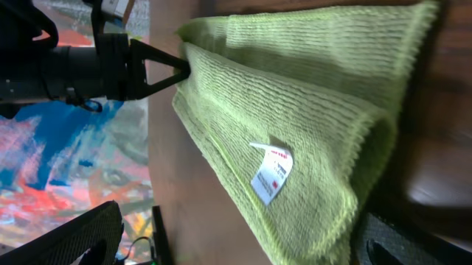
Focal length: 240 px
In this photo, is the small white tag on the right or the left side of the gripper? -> Right.
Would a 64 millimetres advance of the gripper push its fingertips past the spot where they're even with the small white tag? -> Yes.
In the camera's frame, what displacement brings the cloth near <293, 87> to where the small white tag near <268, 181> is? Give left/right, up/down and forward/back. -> 8 millimetres to the left, 48 millimetres down, 26 millimetres forward.
